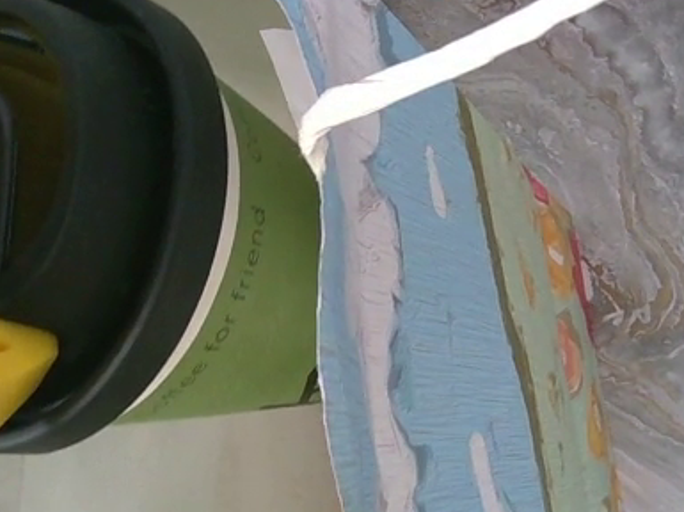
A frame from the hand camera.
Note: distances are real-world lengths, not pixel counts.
Q1. Distance from the spot at (x=342, y=155) to the spot at (x=171, y=335)? Roughly is fine.
A1. About 4 centimetres

Q2. Let me know the depth of the spot at (x=48, y=397). Roughly is fine.
A2. About 11 centimetres

Q3. From the camera, how far is the spot at (x=171, y=335)? Roughly is fine.
A3. About 11 centimetres

